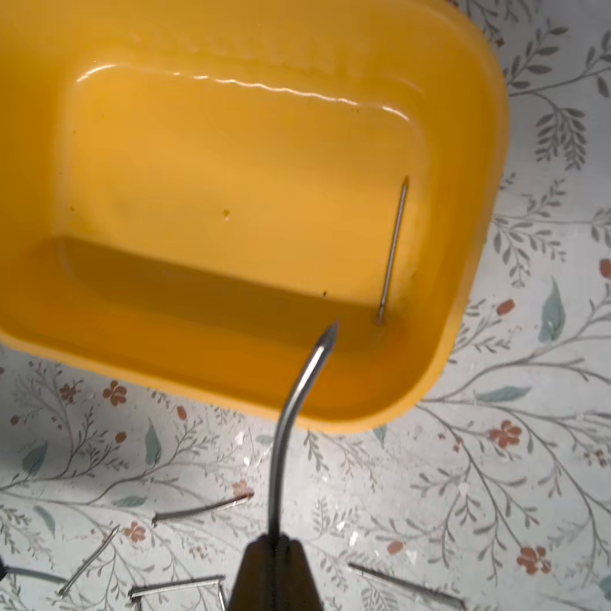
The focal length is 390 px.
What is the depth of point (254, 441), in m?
0.252
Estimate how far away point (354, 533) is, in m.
0.251
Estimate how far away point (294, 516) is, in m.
0.256
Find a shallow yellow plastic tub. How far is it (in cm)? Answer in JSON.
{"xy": [182, 150], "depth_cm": 22.6}
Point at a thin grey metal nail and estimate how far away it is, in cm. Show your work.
Location: (420, 590)
Opposite edges: (349, 567), (466, 606)
Size in the image = sqrt((466 - 349)^2 + (606 - 567)^2) = 123 px
Physical size ≈ 7.5 cm
Depth = focal length * physical size / size in the image = 390 * 7.5 / 123 = 23.8 cm
